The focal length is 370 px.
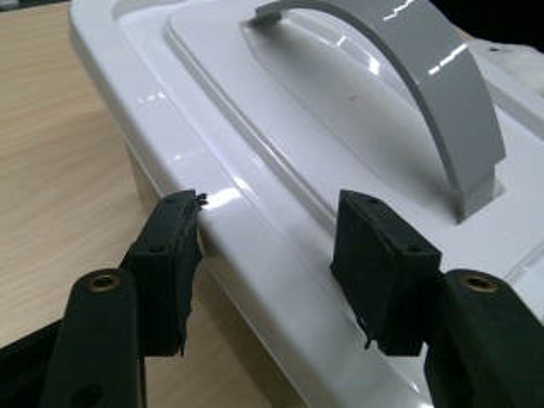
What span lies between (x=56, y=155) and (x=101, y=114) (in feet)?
0.177

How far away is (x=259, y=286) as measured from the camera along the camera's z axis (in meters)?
0.094

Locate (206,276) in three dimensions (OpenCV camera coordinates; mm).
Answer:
(-42, 46, 233)

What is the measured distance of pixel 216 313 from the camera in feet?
0.729

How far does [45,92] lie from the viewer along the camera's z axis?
0.975 ft

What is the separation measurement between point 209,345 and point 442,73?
178 millimetres

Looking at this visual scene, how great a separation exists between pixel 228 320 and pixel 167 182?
0.446 feet

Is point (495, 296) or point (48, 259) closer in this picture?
point (495, 296)

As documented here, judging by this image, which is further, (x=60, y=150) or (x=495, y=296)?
(x=60, y=150)

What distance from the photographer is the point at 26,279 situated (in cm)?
20.8

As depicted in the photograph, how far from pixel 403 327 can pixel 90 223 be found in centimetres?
22.0

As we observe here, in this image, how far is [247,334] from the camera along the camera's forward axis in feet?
0.720

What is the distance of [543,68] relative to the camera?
23.9 centimetres

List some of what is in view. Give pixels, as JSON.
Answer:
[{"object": "grey handle", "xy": [422, 94]}]

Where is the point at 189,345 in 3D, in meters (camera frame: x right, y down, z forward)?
(-0.048, 0.082, 0.208)

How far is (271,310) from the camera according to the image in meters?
0.090

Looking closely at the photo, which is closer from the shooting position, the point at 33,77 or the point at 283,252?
the point at 283,252

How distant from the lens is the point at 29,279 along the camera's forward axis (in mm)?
209
